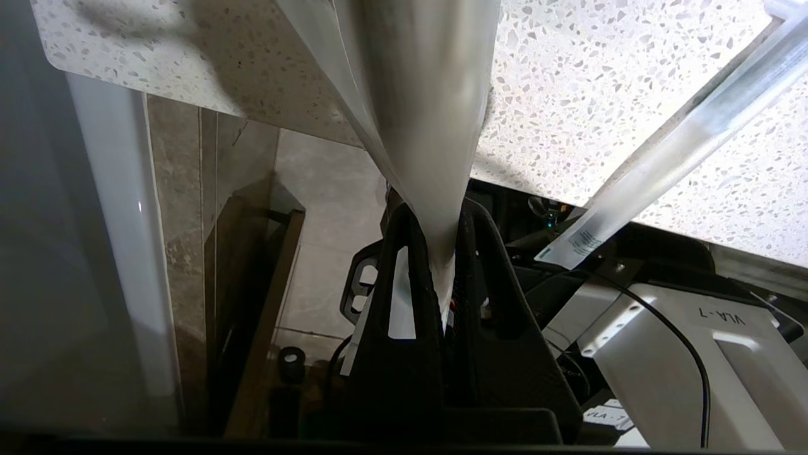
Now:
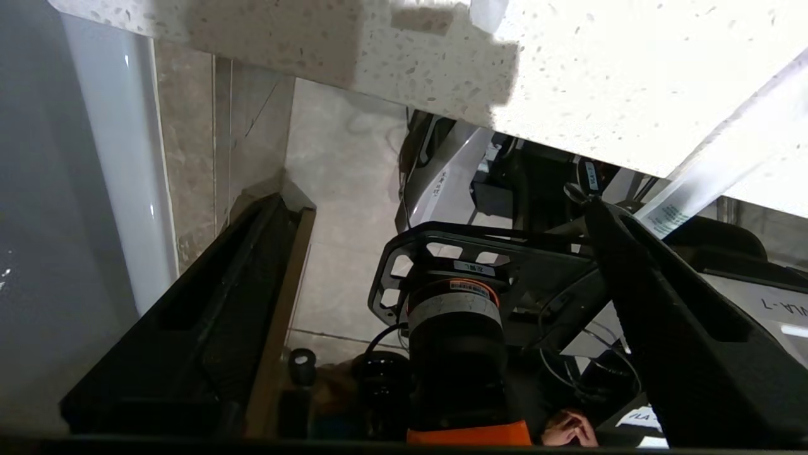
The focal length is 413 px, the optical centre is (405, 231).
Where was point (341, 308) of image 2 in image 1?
[330, 308]
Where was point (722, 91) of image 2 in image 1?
[619, 139]
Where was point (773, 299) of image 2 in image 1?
[710, 308]
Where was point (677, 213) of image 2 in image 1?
[591, 238]
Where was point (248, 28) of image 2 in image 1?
[216, 84]
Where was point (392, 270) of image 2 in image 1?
[361, 279]
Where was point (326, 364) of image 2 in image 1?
[317, 361]
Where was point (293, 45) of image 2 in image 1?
[255, 97]
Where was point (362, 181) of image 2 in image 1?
[349, 185]
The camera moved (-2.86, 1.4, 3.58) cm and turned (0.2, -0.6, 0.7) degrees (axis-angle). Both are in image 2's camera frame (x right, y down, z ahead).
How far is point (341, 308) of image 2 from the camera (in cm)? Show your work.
Match in image 1: (330, 308)
Lens distortion: small
With the camera's turn undone = (330, 308) rotated by (-0.2, 0.6, -0.7) degrees = (335, 310)
Disparity in x = 335 - 341 = -6 px, too small to triangulate
Estimated depth ≈ 146.0 cm
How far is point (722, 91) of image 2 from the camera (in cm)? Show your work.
Match in image 1: (619, 139)
Lens distortion: small
With the camera's turn undone = (619, 139) rotated by (-0.2, 0.6, -0.7) degrees = (623, 137)
Disparity in x = 623 - 722 = -99 px
Pixels from centre = 623 - 405 = 218 px
Depth = (focal length × move right - pixels from centre × move ahead) / disparity = (413 × (-2.86) - 218 × 3.58) / (-99) = (-1181.18 - 780.44) / (-99) = -1961.62 / (-99) = 19.8 cm
